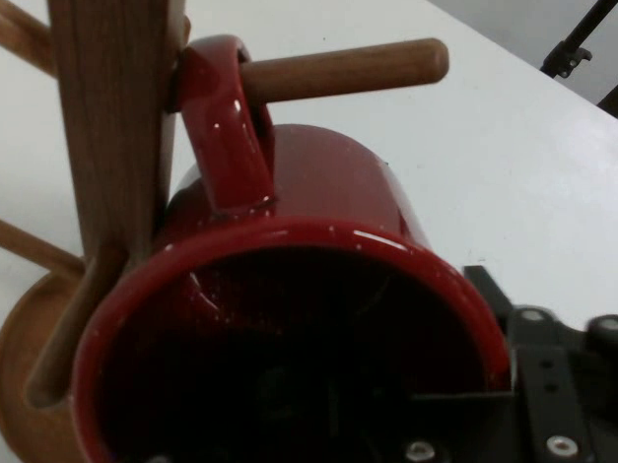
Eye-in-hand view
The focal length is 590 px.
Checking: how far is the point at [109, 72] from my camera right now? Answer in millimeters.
I'd estimate 131 mm.

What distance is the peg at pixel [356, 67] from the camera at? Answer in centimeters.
About 12.2 cm from the camera.

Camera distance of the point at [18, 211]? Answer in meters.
Looks like 0.381 m.

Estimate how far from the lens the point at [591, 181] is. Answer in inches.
Estimated at 20.8 in.

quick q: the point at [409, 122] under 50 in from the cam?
yes

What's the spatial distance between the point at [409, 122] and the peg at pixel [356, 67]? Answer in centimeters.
Roughly 39.5 cm in a straight line.

